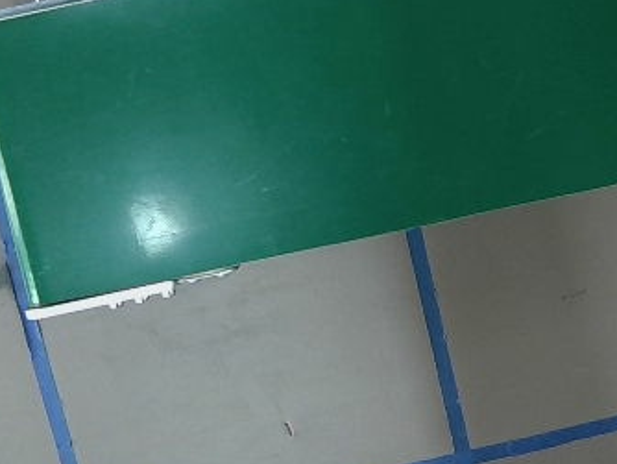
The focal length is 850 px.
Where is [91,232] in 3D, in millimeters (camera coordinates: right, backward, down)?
(-113, -453, 0)

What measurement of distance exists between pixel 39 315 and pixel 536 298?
0.288m

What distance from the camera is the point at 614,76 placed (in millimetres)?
427

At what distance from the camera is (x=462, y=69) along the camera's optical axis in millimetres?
430

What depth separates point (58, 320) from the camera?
53.6 cm

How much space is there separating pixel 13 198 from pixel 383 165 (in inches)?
7.61

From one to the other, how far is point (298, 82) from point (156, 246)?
0.373 feet

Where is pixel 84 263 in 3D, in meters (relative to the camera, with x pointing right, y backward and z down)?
(-0.117, -0.455, 0.016)

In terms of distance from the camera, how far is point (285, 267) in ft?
1.724

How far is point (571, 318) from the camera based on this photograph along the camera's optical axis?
52.4 centimetres

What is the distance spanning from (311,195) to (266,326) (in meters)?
0.119

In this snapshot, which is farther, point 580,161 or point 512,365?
point 512,365

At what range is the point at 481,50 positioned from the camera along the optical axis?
1.405 ft

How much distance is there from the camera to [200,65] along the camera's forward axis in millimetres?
436

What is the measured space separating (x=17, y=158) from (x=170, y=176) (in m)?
0.080

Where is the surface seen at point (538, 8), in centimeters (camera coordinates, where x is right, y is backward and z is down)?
(11.7, -42.4, -11.4)

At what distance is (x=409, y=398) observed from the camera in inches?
21.08

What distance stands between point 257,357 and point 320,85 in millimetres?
186

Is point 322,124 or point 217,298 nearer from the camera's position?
point 322,124

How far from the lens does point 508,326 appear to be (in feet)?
1.725

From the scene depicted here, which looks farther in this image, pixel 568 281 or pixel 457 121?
pixel 568 281
